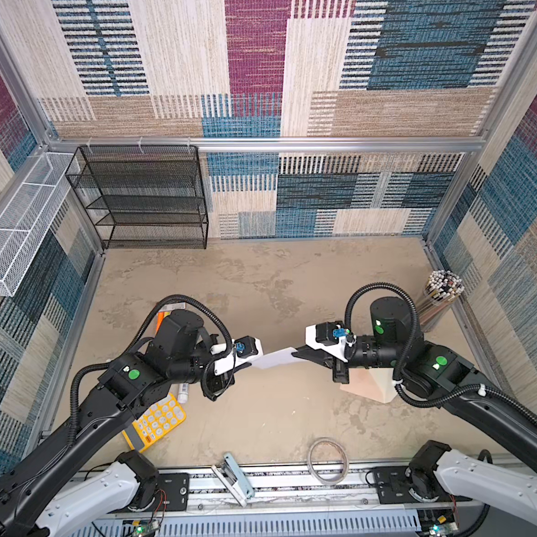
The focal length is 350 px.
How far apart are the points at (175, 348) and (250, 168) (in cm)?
68.1
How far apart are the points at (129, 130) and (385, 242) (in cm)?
90.2
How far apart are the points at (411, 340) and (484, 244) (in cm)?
66.5
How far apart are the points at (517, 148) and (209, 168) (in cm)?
80.7
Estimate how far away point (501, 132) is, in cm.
90.6
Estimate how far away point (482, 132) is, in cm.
93.7
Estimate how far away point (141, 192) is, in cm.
110.8
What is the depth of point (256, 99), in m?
0.878
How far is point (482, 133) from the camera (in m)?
0.937
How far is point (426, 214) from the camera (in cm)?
119.1
